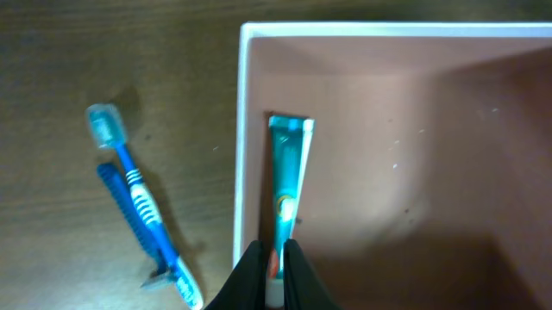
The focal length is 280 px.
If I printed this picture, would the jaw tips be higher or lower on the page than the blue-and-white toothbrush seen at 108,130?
lower
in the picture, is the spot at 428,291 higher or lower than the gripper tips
lower
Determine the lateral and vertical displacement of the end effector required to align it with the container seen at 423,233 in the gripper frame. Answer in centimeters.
11.9 cm to the right; 8.4 cm down
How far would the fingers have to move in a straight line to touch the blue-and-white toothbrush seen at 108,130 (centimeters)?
18.8 cm
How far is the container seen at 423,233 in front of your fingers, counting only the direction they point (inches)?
4.1 in
